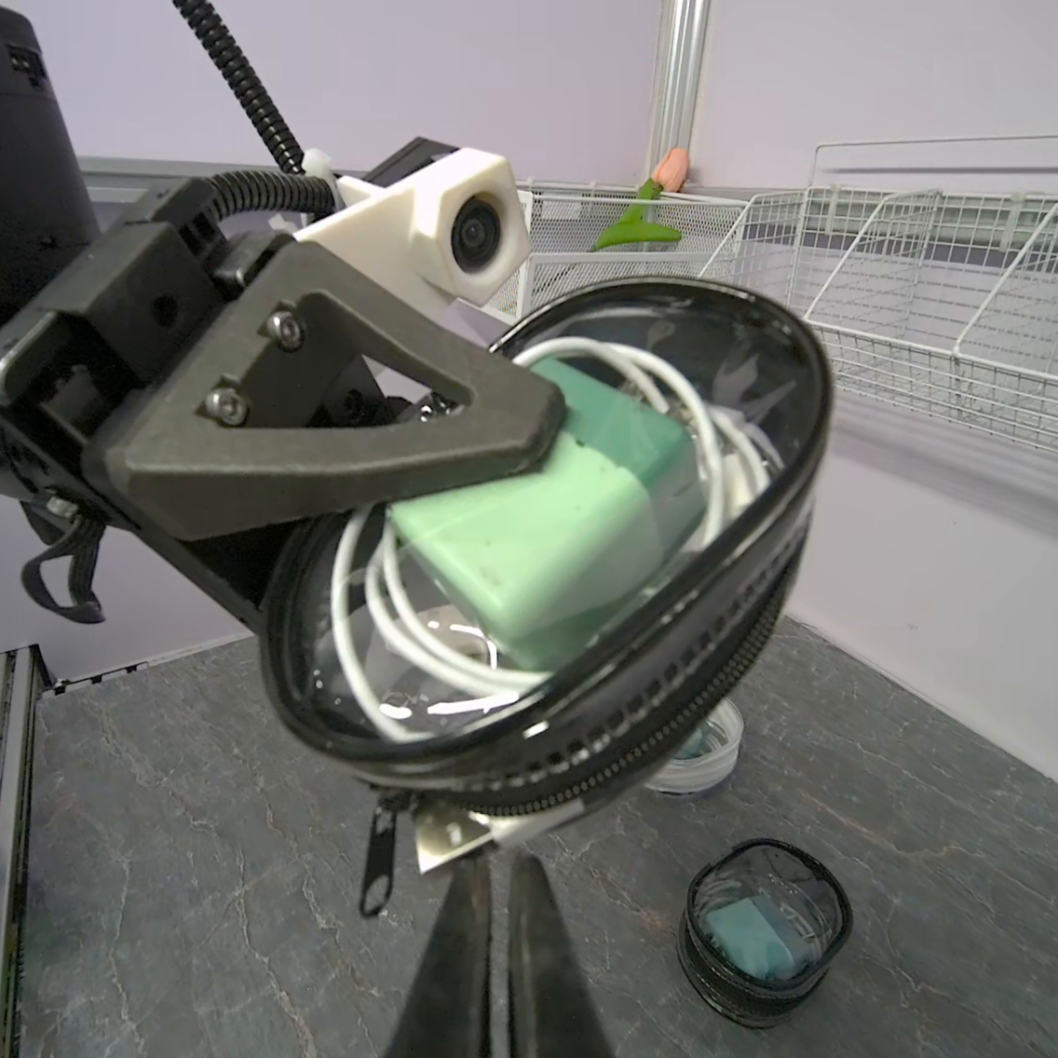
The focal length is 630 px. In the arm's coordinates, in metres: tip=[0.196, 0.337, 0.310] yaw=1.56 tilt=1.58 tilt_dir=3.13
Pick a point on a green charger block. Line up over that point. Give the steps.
Green charger block: at (539, 549)
Where the gripper would land: (495, 900)
Error right in the image: about 0.006 m
Error up in the image: about 0.020 m
Image right, in the arm's axes = (cos(yaw), sin(yaw)) = (cos(1.56), sin(1.56)) = (0.011, 1.000)
Image up, in the arm's axes = (-sin(yaw), cos(yaw)) = (-1.000, 0.011)
Move = error right * image right + error up * image up = 0.006 * (0.011, 1.000) + 0.020 * (-1.000, 0.011) = (-0.020, 0.006) m
Target = tip + move = (0.196, 0.337) + (-0.020, 0.006) = (0.176, 0.343) m
Length of the move = sqrt((-0.020)^2 + 0.006^2) = 0.021 m
Lined up before the move (within 0.02 m)? 0.021 >= 0.02, so no
